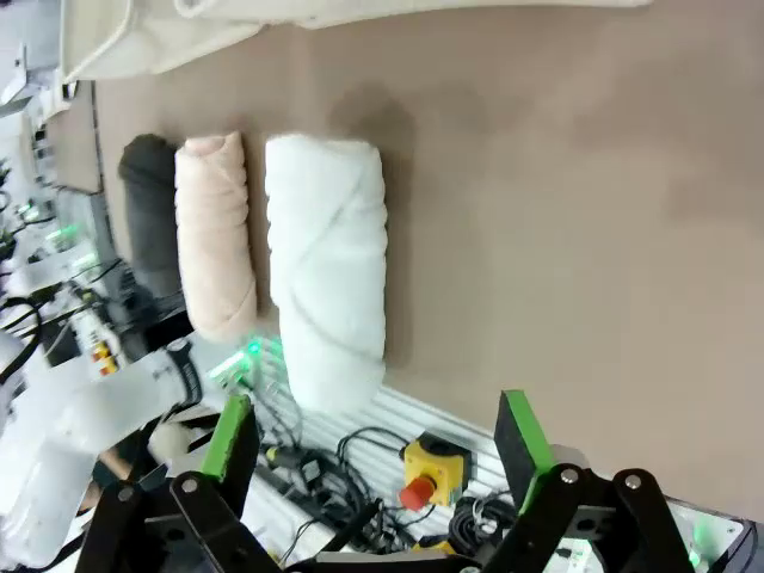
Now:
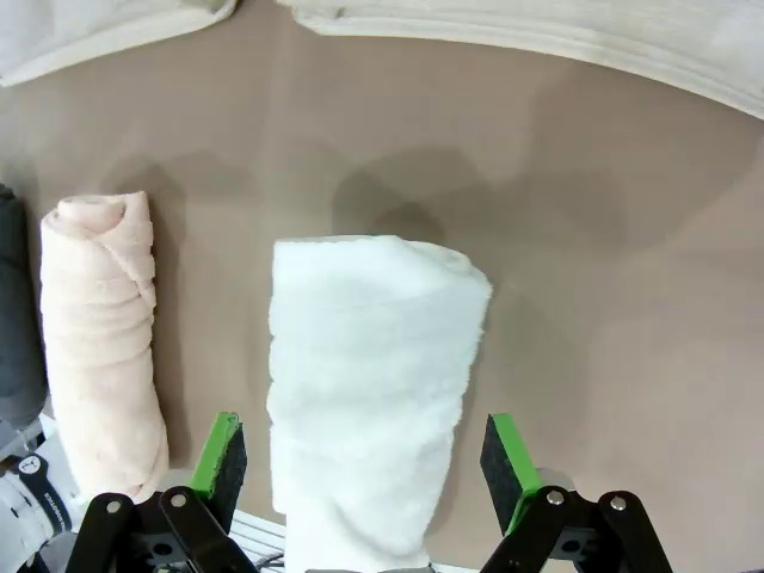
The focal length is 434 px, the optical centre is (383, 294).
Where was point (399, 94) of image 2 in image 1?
[349, 56]
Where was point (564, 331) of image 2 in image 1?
[459, 192]
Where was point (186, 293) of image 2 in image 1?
[265, 190]
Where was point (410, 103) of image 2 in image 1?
[354, 60]
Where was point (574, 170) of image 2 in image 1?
[445, 81]
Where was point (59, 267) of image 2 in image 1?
[184, 174]
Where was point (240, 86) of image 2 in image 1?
[278, 64]
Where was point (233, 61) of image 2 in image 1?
[273, 50]
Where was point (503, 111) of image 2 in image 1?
[400, 54]
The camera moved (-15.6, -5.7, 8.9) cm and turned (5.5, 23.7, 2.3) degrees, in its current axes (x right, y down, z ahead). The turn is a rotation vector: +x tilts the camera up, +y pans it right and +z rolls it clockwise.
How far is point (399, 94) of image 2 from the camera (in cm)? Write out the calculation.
Match in image 1: (349, 56)
Lens distortion: too large to triangulate
Depth ≈ 18.0 cm
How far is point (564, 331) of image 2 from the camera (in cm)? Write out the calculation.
Match in image 1: (459, 192)
Lens distortion: too large to triangulate
Depth ≈ 19.4 cm
